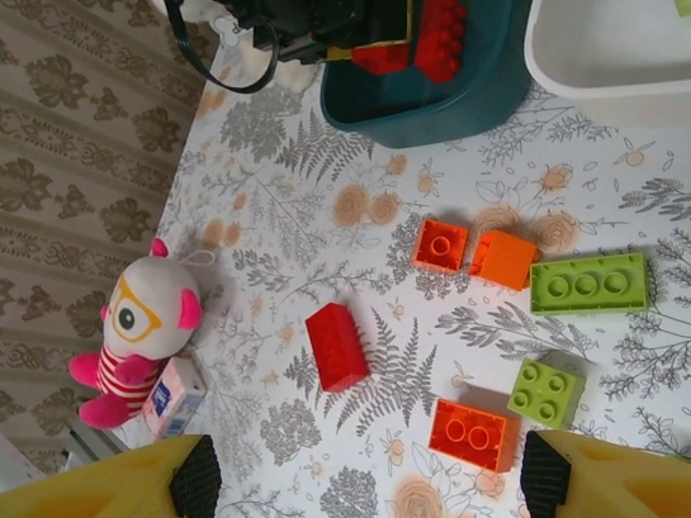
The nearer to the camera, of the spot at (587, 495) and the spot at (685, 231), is the spot at (587, 495).
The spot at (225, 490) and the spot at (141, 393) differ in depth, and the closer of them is the spot at (225, 490).
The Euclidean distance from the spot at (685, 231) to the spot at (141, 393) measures 525 millimetres.
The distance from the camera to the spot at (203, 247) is 598 millimetres.
